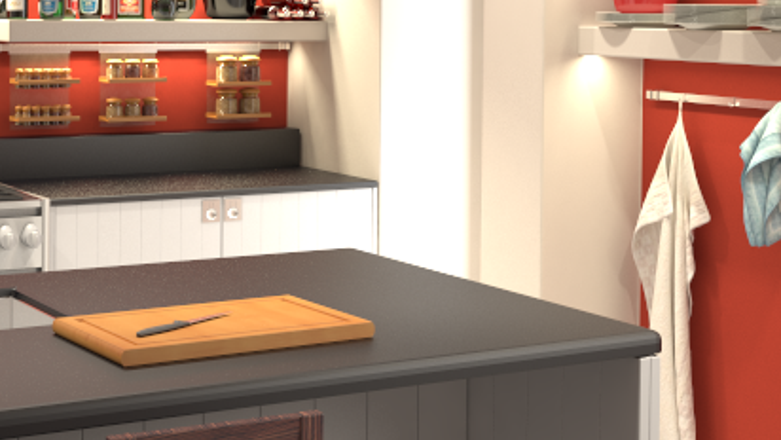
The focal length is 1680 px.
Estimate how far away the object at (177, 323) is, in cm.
349.1
